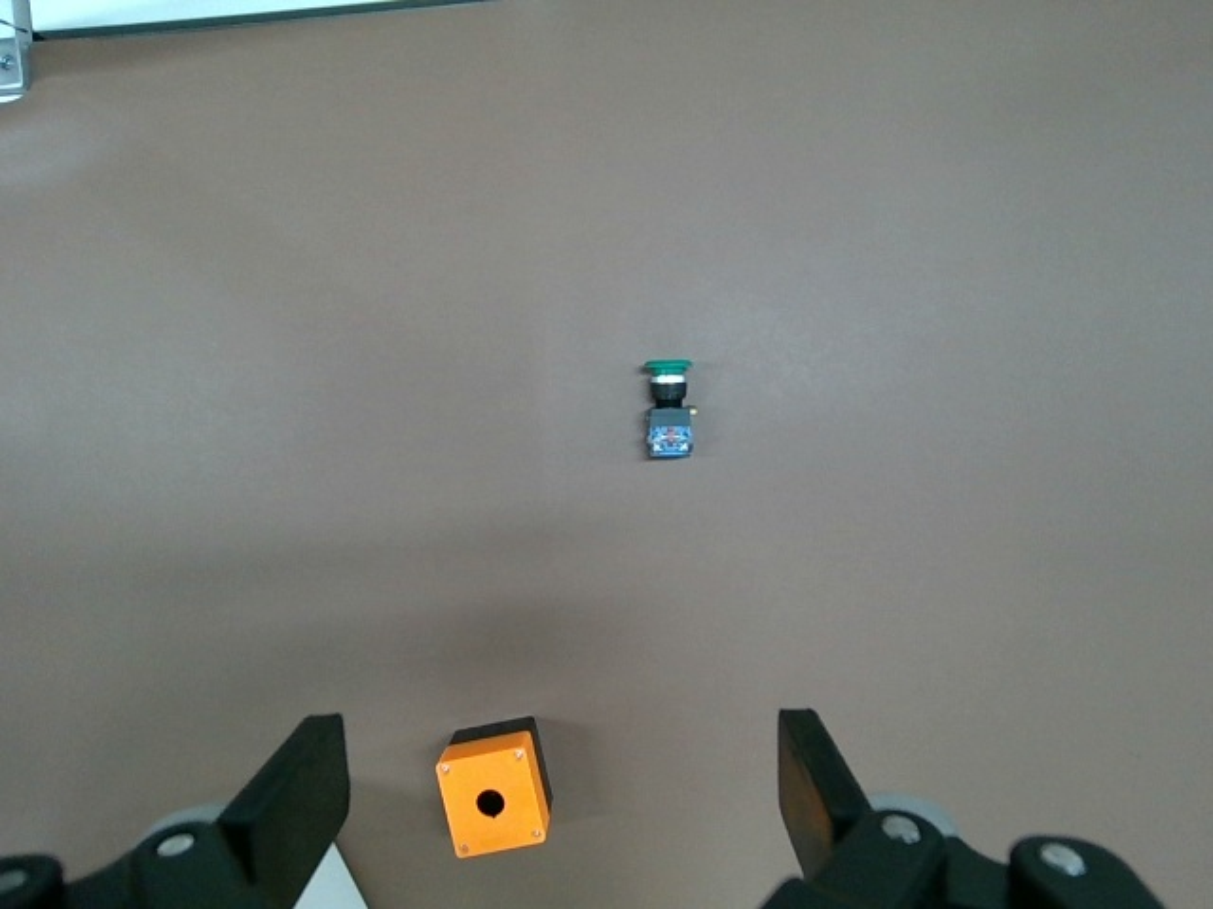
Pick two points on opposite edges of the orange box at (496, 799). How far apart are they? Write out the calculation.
Actual size ≈ 9.7 cm
Edges: (482, 725), (506, 848)
Size in the image = √((506 - 482)² + (848 - 725)²) = 125 px
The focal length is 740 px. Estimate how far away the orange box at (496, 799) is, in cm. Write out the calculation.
Depth = focal length × actual size / size in the image = 740 × 9.7 / 125 = 57.4 cm
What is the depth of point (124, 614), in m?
0.632
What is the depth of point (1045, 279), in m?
0.599
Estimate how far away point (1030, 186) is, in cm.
59.5
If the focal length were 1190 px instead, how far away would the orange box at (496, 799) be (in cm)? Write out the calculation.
Depth = focal length × actual size / size in the image = 1190 × 9.7 / 125 = 92.3 cm
